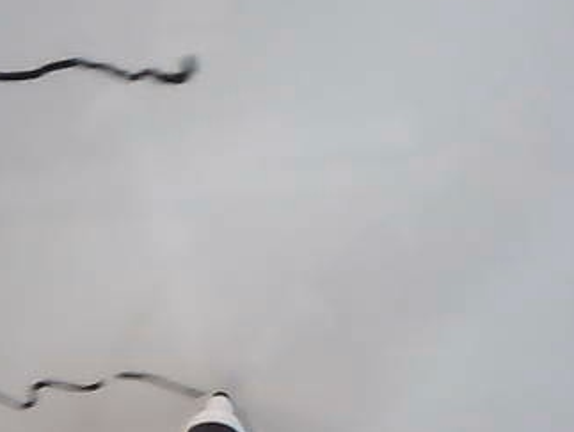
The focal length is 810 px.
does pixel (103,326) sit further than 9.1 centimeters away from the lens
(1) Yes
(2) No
1
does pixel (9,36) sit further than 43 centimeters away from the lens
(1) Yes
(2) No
2
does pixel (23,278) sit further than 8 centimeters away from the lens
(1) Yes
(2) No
1
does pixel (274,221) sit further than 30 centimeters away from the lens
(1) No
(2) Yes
1
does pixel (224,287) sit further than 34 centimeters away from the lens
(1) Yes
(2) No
2
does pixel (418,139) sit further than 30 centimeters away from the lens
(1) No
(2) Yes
1
